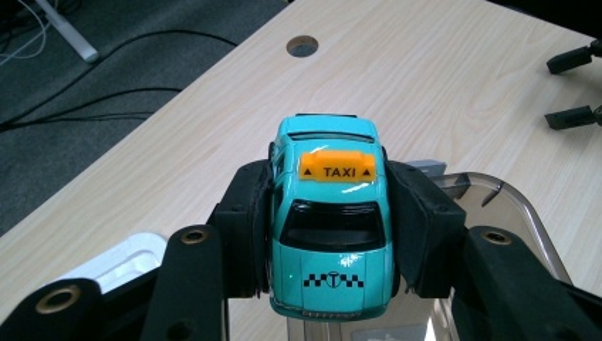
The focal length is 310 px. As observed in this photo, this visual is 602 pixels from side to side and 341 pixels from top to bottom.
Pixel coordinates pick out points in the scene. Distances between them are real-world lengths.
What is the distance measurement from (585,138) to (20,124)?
5.818 ft

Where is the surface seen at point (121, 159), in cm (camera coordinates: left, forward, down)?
(23.4, 40.1, -1.3)

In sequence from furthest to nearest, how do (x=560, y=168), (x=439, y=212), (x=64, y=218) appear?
(x=64, y=218), (x=560, y=168), (x=439, y=212)

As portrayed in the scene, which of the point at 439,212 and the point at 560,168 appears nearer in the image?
the point at 439,212

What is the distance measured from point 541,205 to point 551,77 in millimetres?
195

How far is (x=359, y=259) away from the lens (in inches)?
3.35

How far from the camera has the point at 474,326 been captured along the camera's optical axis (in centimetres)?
6.6

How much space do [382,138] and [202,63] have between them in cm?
119.4

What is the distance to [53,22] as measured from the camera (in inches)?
59.37

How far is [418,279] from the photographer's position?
0.255ft

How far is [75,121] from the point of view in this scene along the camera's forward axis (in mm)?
1263

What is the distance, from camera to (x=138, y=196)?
37.3cm

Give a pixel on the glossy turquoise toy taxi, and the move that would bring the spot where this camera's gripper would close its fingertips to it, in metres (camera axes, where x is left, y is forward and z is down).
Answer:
(330,228), offset (0.002, -0.025, 0.010)

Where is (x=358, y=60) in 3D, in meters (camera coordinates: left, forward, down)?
(-0.086, 0.449, -0.160)

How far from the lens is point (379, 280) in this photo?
8.5cm

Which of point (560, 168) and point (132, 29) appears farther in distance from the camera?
point (132, 29)

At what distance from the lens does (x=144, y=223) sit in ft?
1.166

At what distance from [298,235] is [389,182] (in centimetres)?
3.3
